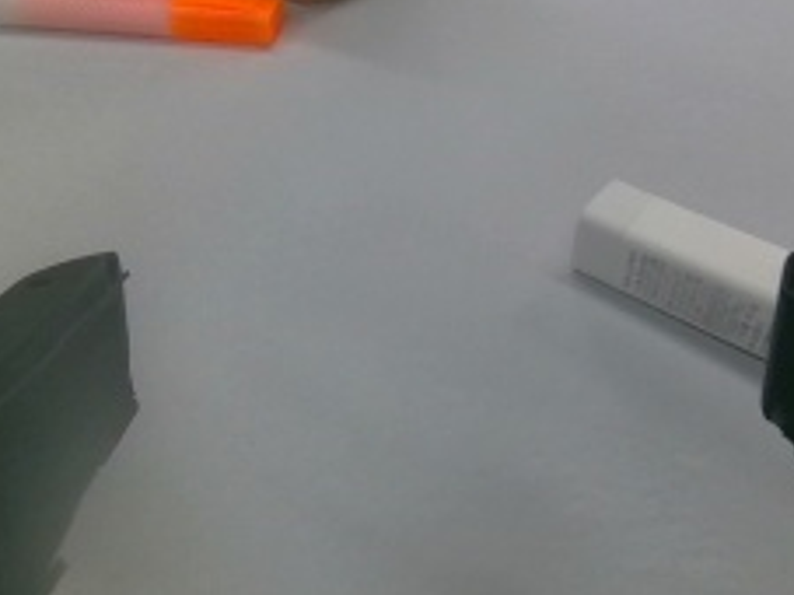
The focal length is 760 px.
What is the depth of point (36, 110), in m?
0.26
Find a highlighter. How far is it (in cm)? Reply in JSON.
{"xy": [229, 15], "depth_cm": 28.2}
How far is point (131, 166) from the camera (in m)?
0.23
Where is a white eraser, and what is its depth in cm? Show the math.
Position in the image: (697, 267)
Endpoints: (662, 311), (702, 217)
Size in pixels = sqrt((702 - 662)^2 + (311 - 217)^2) = 102 px
True size: about 2.4 cm
Depth = focal length * true size / size in pixels = 760 * 2.4 / 102 = 17.9 cm
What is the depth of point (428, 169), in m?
0.23
